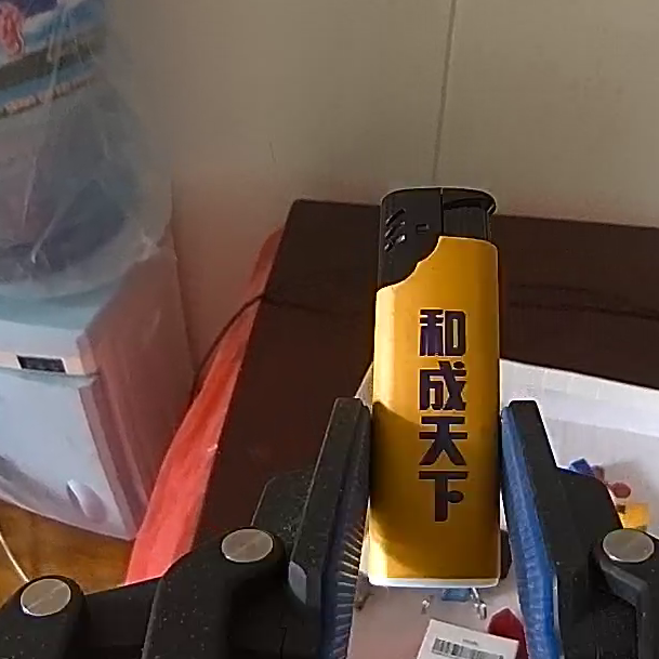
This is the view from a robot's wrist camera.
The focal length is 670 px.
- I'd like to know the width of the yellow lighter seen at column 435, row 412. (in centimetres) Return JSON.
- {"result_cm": 2.3}
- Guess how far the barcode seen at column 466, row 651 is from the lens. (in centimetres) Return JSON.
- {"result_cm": 29.5}
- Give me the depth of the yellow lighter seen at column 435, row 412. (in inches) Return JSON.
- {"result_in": 4.5}
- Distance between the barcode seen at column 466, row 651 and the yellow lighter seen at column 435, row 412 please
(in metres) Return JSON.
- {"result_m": 0.248}
